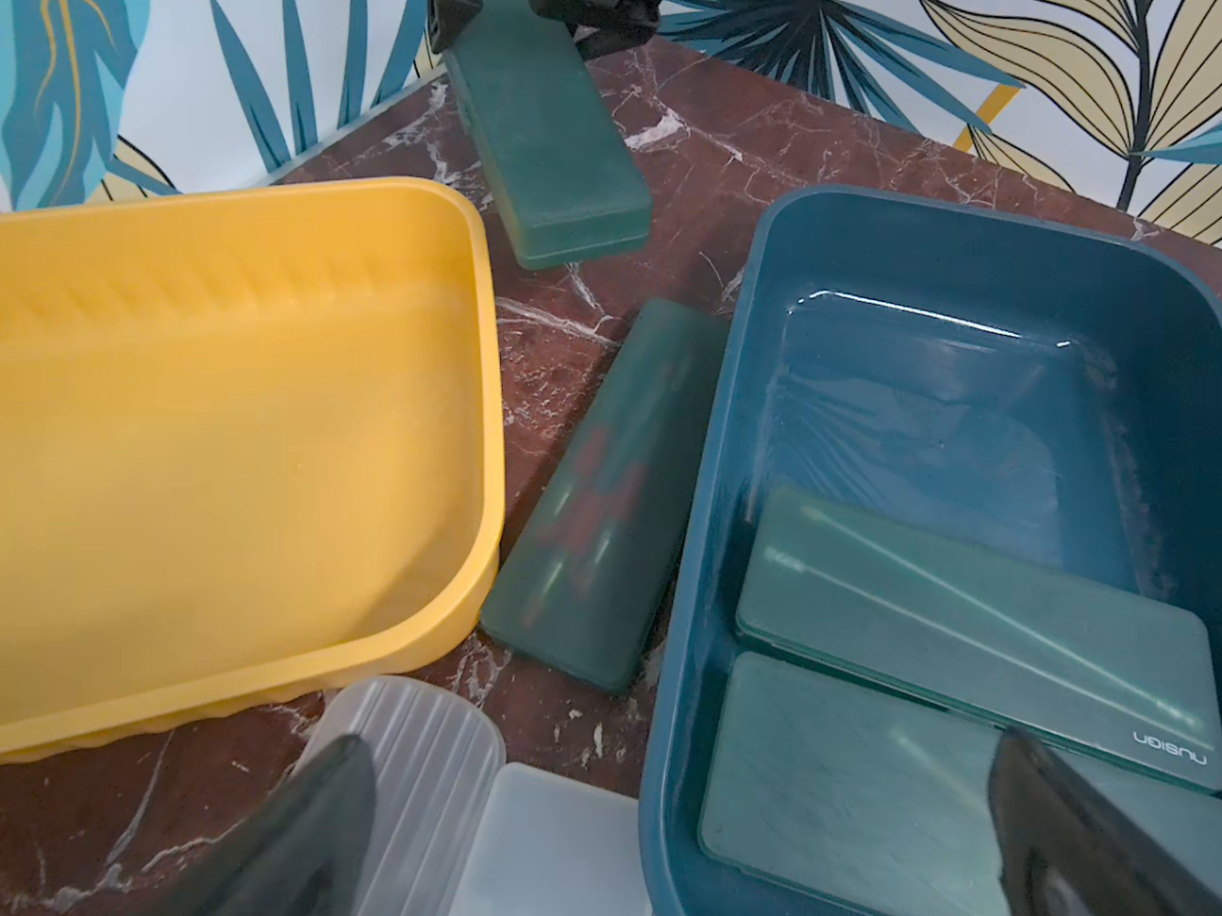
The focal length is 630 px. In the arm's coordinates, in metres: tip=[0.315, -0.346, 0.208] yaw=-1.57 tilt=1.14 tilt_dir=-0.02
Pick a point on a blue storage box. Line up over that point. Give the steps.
Blue storage box: at (930, 410)
Where the gripper would land: (654, 840)
Error right in the image: about 0.159 m
Error up in the image: about 0.204 m
Image right, in the arm's axes = (cos(yaw), sin(yaw)) = (cos(-1.57), sin(-1.57)) = (0.001, -1.000)
Image up, in the arm's axes = (-sin(yaw), cos(yaw)) = (1.000, 0.001)
Move = error right * image right + error up * image up = 0.159 * (0.001, -1.000) + 0.204 * (1.000, 0.001) = (0.204, -0.159) m
Target = tip + move = (0.315, -0.346) + (0.204, -0.159) = (0.519, -0.505) m
Length of the move = sqrt(0.204^2 + (-0.159)^2) = 0.259 m
Already lined up (within 0.02 m)? 0.259 >= 0.02, so no
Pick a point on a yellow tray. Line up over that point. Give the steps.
Yellow tray: at (117, 440)
Where the gripper would land: (654, 840)
Error right in the image: about -0.281 m
Error up in the image: about 0.166 m
Image right, in the arm's axes = (cos(yaw), sin(yaw)) = (cos(-1.57), sin(-1.57)) = (0.001, -1.000)
Image up, in the arm's axes = (-sin(yaw), cos(yaw)) = (1.000, 0.001)
Move = error right * image right + error up * image up = -0.281 * (0.001, -1.000) + 0.166 * (1.000, 0.001) = (0.166, 0.281) m
Target = tip + move = (0.315, -0.346) + (0.166, 0.281) = (0.481, -0.065) m
Length of the move = sqrt(0.166^2 + 0.281^2) = 0.326 m
Already lined up (within 0.02 m)? 0.326 >= 0.02, so no
